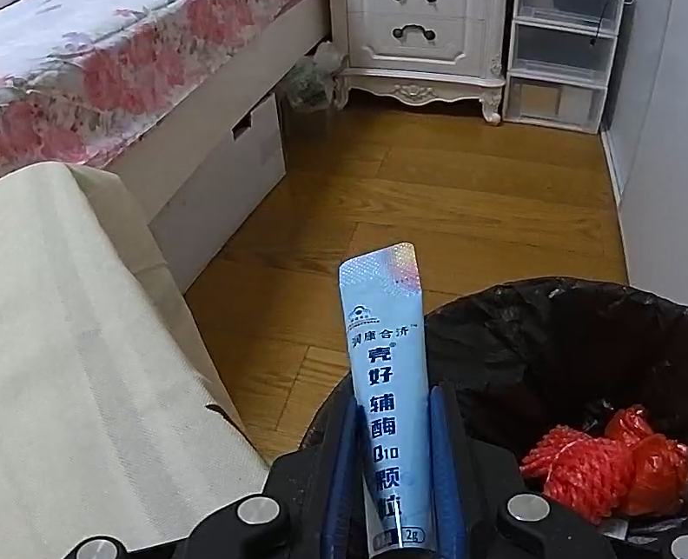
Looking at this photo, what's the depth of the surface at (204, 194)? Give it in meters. ~1.085 m
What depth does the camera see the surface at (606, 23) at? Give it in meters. ~1.271 m
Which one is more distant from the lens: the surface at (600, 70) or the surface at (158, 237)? the surface at (600, 70)
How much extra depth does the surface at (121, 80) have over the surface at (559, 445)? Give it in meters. ~0.449 m
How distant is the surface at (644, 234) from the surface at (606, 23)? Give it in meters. ~0.725 m
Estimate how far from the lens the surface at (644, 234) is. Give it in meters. ~0.975 m
